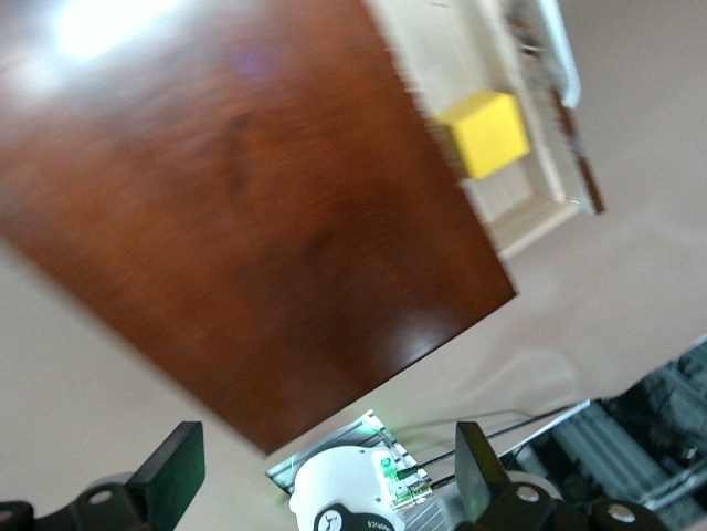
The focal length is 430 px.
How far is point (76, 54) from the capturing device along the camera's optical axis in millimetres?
217

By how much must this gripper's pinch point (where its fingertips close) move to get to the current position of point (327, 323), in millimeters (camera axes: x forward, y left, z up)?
(155, 12, 23)

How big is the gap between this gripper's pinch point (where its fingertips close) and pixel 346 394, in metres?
0.194

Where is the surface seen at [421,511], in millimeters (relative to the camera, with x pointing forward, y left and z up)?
(775, -117, -439)

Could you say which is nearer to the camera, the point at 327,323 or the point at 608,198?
the point at 327,323

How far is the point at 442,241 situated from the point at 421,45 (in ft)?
0.504

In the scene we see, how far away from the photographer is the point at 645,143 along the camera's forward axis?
0.552 m

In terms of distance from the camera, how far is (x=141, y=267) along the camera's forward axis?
0.271 metres

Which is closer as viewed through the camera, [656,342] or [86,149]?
[86,149]

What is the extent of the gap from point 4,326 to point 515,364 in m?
0.682

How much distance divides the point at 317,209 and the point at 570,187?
0.224 m

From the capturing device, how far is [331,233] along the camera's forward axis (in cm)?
28.9

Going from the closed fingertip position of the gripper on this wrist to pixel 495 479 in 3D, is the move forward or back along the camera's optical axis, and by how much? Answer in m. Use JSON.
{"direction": "back", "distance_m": 0.051}

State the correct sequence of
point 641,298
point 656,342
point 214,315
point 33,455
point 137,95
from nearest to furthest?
point 137,95, point 214,315, point 33,455, point 641,298, point 656,342

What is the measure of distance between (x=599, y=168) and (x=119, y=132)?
55.3 cm

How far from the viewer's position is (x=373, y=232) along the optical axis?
29.5 centimetres

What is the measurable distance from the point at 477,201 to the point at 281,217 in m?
0.207

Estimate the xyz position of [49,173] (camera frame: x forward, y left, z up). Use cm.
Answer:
(23.7, 17.2, 5.4)

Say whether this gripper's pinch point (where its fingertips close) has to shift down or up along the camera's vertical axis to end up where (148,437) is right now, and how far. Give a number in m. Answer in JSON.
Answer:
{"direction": "down", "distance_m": 0.168}

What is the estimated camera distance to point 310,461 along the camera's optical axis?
0.661 metres

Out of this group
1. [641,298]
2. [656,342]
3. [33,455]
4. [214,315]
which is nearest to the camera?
[214,315]

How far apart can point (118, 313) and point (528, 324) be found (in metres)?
0.556

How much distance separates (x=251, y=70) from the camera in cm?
23.6

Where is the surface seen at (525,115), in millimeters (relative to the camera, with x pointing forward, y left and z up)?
(336, -133, 122)

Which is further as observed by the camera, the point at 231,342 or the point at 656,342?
the point at 656,342

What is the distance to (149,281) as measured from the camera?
0.905 feet

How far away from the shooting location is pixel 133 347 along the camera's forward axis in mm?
294
